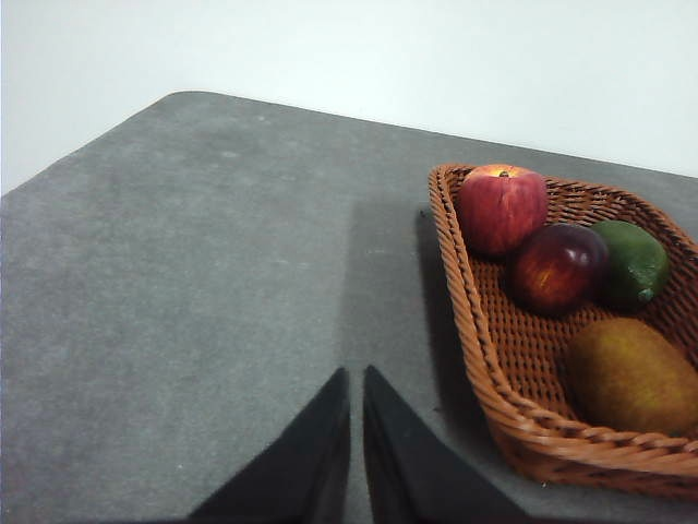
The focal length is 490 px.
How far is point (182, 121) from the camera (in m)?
0.599
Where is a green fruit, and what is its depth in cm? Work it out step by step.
Position in the image: (633, 263)
Endpoints: (627, 223), (639, 309)
Span in the image = sqrt((639 - 627)^2 + (309 - 223)^2) = 87 px
Physical span: about 6.6 cm
Depth = focal length * physical span / span in the image = 490 * 6.6 / 87 = 37.2 cm
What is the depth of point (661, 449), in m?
0.198
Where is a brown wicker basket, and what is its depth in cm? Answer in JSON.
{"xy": [513, 361], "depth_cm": 30.7}
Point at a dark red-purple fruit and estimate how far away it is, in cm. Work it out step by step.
Position in the image: (556, 268)
Endpoints: (521, 305), (595, 232)
Span in the image = sqrt((595 - 521)^2 + (305 - 232)^2) = 104 px
Physical span: about 6.9 cm
Depth = focal length * physical span / span in the image = 490 * 6.9 / 104 = 32.5 cm
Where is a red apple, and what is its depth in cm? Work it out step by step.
Position in the image: (502, 209)
Endpoints: (501, 165), (501, 255)
Span in the image = 255 - 165 = 90 px
Physical span: about 7.3 cm
Depth = focal length * physical span / span in the image = 490 * 7.3 / 90 = 39.7 cm
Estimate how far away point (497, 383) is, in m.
0.215
